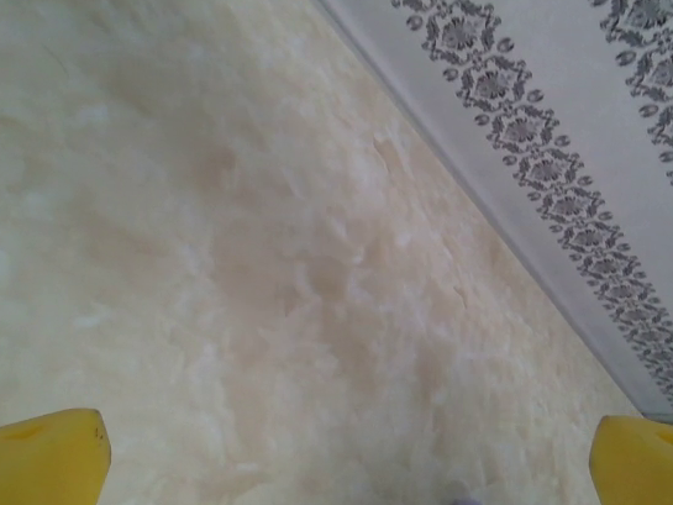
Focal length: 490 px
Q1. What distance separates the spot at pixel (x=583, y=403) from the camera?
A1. approximately 0.637 metres

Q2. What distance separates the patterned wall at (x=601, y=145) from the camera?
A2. approximately 0.469 metres

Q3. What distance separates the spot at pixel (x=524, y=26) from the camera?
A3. approximately 0.404 metres

